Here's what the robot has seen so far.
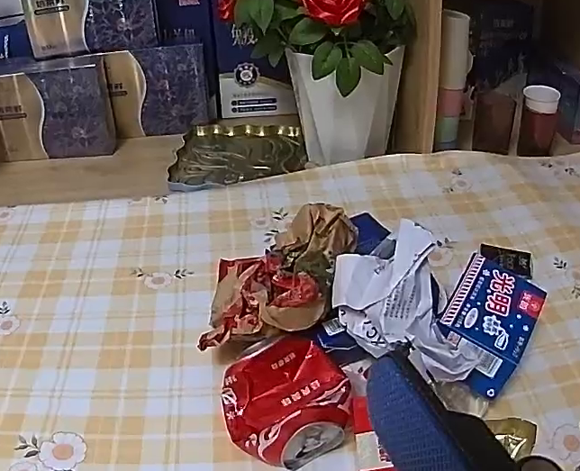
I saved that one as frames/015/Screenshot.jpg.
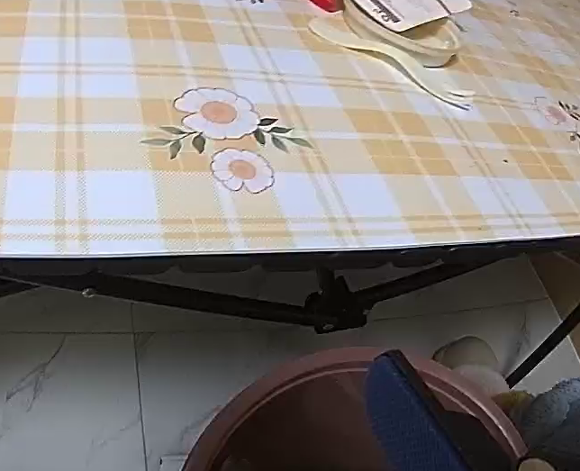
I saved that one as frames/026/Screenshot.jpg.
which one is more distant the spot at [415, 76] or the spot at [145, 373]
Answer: spot at [145, 373]
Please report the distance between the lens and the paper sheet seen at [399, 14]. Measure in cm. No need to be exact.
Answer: 35
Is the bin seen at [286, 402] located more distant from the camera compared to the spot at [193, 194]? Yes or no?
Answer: yes
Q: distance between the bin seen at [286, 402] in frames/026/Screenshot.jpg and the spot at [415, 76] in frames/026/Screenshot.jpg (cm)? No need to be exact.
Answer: 23
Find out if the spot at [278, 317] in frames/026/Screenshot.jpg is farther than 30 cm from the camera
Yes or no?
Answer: yes
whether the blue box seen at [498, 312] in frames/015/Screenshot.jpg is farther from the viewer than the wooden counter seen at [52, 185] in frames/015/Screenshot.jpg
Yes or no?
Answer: no
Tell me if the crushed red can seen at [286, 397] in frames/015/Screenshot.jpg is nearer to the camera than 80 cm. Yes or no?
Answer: yes
